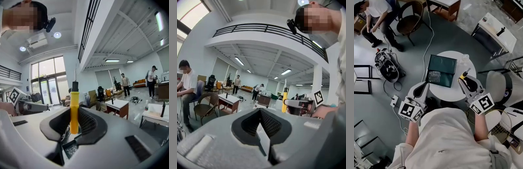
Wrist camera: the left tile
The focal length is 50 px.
In this picture, how far from the camera is the yellow handle at (74, 112)? A rough figure will do.
=> about 0.1 m
What's the spatial distance between the yellow handle at (74, 112) and the surface at (109, 96)? A rough figure will do.
=> about 4.2 m
is the surface at (97, 108) more distant from the lens than the surface at (54, 93)
=> no
